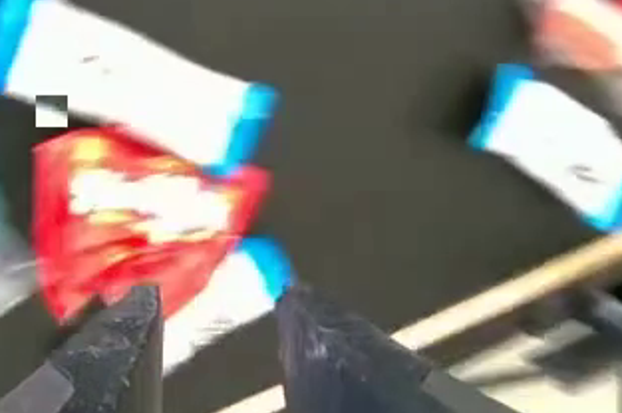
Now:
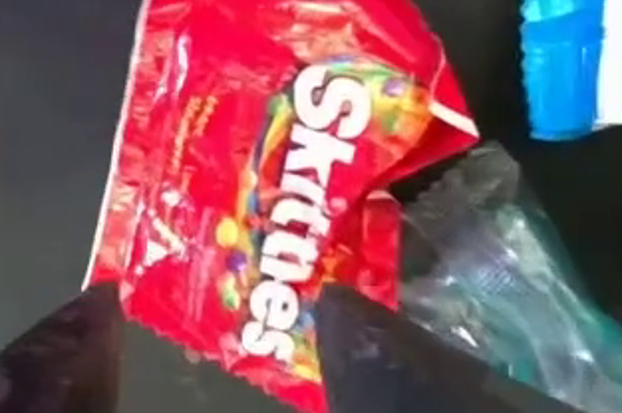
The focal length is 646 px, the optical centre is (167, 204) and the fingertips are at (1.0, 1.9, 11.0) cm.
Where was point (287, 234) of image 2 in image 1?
out of view
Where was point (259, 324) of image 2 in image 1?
out of view
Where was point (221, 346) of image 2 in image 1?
out of view
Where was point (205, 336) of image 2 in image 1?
out of view
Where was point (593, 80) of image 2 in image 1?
[8, 66]
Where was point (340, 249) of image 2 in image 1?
out of view
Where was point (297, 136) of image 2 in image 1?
out of view
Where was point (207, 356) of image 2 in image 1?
out of view
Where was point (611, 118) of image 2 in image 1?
[14, 88]
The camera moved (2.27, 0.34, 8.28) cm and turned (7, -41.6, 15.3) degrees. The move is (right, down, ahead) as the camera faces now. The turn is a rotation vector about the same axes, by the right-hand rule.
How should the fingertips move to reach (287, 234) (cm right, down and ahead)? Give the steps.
In image 1: out of view, so can't triangulate
Depth ≈ 12.9 cm
Right of the camera = (x − centre x) × depth / focal length = (287 − 167) × 12.9 / 646 = 2.4 cm
Down from the camera = (y − centre y) × depth / focal length = (234 − 204) × 12.9 / 646 = 0.6 cm
From the fingertips = (right, down, depth) − fingertips = (2.4, 0.6, 12.9) − (1.0, 1.9, 11.0) = (1.4, -1.3, 1.9) cm
Between the fingers? no
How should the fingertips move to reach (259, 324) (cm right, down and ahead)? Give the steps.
In image 1: out of view, so can't triangulate
Depth ≈ 13.6 cm
Right of the camera = (x − centre x) × depth / focal length = (259 − 167) × 13.6 / 646 = 1.9 cm
Down from the camera = (y − centre y) × depth / focal length = (324 − 204) × 13.6 / 646 = 2.5 cm
From the fingertips = (right, down, depth) − fingertips = (1.9, 2.5, 13.6) − (1.0, 1.9, 11.0) = (0.9, 0.6, 2.6) cm
Between the fingers? no
